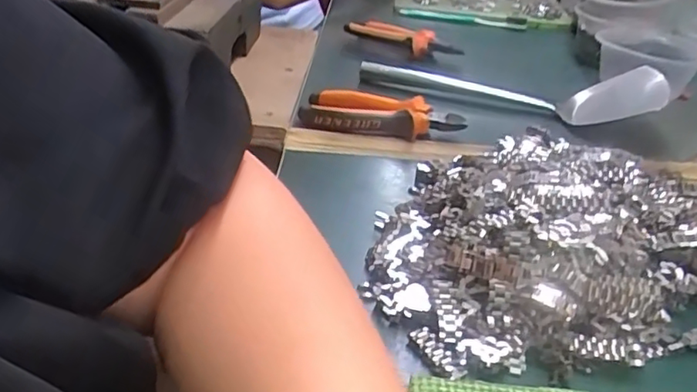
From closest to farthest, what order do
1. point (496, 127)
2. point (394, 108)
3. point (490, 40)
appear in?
point (394, 108) < point (496, 127) < point (490, 40)

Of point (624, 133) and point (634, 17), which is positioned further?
point (634, 17)

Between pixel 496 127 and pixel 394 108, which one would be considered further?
pixel 496 127

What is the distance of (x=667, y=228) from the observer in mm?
407

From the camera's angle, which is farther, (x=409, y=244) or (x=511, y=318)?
(x=409, y=244)

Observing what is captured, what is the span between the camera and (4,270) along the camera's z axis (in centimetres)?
18.9

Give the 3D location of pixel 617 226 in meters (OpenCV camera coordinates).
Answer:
(0.180, 0.020, 0.401)

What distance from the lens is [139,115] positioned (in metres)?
0.226

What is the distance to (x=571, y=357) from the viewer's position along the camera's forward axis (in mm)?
332

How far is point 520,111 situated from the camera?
64.5 centimetres

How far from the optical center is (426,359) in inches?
13.03

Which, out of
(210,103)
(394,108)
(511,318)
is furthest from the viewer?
(394,108)

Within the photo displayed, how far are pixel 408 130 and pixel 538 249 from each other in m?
0.227

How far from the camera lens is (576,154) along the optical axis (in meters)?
0.477

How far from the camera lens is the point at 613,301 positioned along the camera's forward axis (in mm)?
343

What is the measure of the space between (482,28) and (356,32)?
0.813 feet

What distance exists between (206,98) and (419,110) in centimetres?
34.6

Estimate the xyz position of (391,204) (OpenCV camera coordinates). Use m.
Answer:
(0.033, 0.006, 0.461)

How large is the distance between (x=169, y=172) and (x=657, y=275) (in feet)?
1.036

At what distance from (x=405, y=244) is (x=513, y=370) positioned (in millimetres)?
112

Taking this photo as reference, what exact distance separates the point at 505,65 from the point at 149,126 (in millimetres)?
845

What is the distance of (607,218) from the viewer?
1.318 ft

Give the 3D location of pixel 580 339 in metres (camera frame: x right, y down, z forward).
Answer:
(0.131, 0.081, 0.337)
